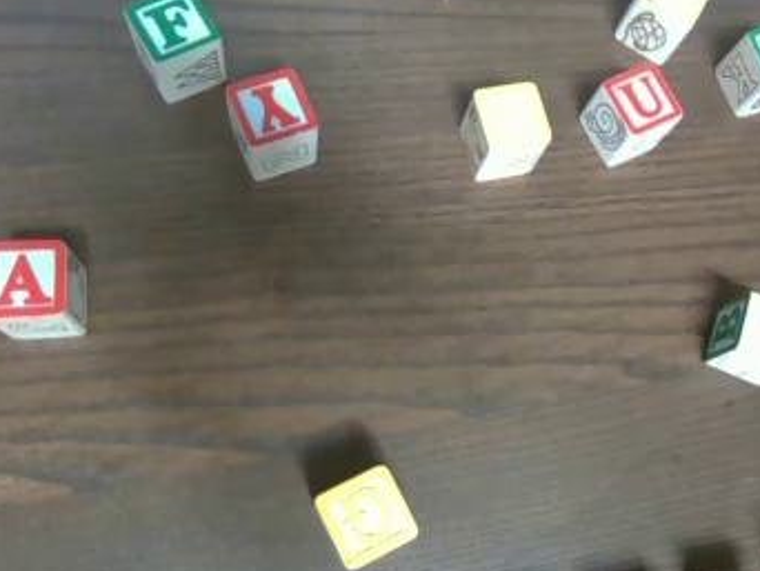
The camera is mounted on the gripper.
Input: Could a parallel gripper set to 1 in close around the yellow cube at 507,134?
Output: No.
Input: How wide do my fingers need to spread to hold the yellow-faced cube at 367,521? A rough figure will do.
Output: 3 cm.
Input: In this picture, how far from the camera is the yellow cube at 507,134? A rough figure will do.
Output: 31 cm.
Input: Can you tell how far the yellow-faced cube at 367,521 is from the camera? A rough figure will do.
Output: 27 cm.
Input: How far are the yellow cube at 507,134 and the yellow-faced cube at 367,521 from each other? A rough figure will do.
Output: 17 cm.
